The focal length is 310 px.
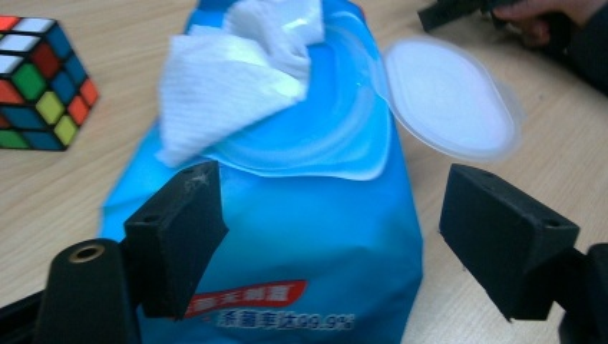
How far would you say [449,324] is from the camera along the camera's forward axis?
15.2cm

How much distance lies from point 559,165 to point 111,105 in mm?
331

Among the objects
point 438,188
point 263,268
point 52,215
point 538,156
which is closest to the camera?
point 263,268

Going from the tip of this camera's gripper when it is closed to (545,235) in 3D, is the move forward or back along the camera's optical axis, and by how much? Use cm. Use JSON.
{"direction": "back", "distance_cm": 5.0}

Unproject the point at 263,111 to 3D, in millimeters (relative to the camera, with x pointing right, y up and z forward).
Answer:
(-18, 27, 140)

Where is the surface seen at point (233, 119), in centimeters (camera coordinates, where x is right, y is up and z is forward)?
(-3.0, 2.3, 13.5)

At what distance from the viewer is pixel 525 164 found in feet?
0.74

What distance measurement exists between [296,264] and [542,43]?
0.36 metres

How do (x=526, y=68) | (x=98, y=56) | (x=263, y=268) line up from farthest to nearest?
(x=526, y=68)
(x=98, y=56)
(x=263, y=268)

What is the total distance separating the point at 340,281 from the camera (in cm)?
11.5

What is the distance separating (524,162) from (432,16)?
18.0 centimetres

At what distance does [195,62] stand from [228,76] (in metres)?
0.02

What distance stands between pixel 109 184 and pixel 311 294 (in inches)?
5.62

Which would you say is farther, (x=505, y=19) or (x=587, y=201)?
(x=505, y=19)

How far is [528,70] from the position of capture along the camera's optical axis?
0.30 metres

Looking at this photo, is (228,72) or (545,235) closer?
(545,235)

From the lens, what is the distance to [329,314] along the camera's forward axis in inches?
4.66

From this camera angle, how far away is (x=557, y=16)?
293mm

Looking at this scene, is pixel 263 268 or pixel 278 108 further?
pixel 278 108

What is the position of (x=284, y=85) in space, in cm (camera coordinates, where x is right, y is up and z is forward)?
(-0.8, 4.1, 14.6)

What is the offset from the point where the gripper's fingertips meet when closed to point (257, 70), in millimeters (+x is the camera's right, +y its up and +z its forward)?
(-32, 54, 33)

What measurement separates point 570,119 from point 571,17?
0.316 ft

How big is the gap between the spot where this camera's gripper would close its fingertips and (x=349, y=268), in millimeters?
30

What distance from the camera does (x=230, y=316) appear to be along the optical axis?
0.382ft

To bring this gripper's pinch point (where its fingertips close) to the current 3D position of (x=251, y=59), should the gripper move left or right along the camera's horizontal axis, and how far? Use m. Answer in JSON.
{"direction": "left", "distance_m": 0.035}

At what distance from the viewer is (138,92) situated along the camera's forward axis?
23.4 cm

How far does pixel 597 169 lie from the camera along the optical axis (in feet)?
0.74
